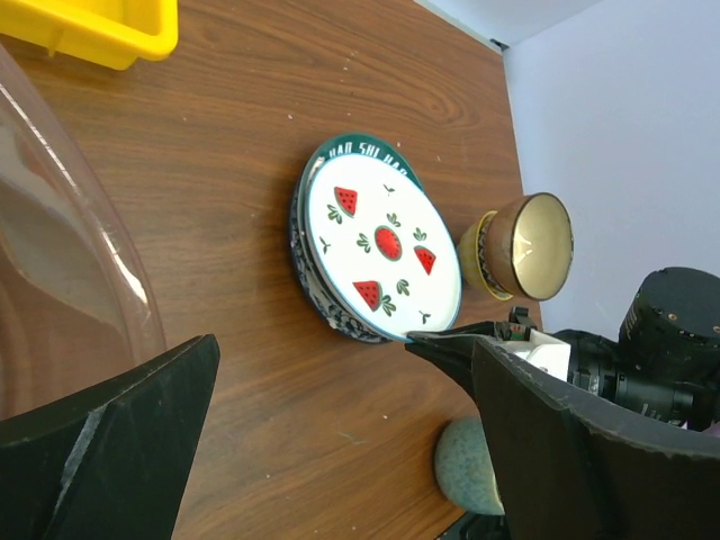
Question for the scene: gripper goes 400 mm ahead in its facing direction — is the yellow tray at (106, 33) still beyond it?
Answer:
no
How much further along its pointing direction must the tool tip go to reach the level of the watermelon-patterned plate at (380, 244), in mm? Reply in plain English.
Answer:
Ignoring sideways offset, the watermelon-patterned plate at (380, 244) is ahead of the fingertips along the gripper's axis by 244 mm.
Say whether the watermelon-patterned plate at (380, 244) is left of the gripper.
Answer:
no
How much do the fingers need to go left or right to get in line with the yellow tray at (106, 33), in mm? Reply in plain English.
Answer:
The off-center distance of the yellow tray at (106, 33) from the gripper centerline is 148 mm to the left.
